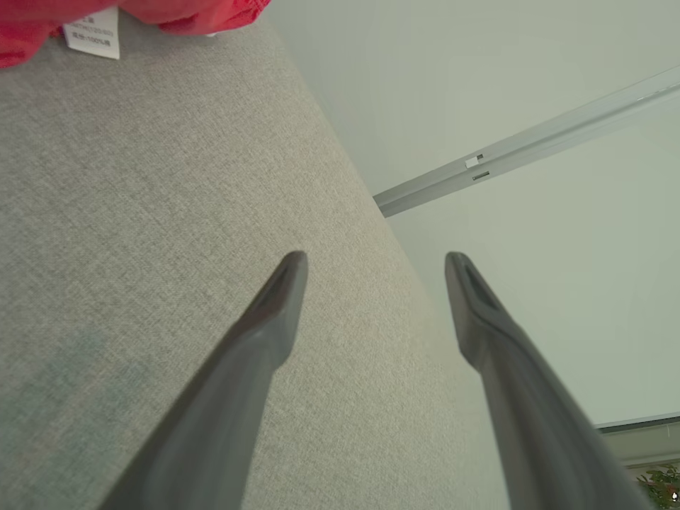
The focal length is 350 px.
1. What's the camera depth reading for the spot at (657, 107)? Tell me briefly.
Depth: 50.8 centimetres.
2. camera to the spot at (421, 359) distance pls
Tell me briefly.
36.6 centimetres or so.
3. Camera distance of the spot at (146, 213)? Tell me briefly.
Approximately 16.0 centimetres.
4. How far into the scene is the spot at (353, 473), counting from the camera? Tell me briefly.
Roughly 22.4 centimetres.
5. Tell me how far into the scene the spot at (540, 182) sits, measured from the camera. Tell me briefly.
Around 64.5 centimetres.
6. Which one is more distant from the lens: the spot at (248, 131) or the spot at (655, 293)? Tell me briefly.
I think the spot at (655, 293).
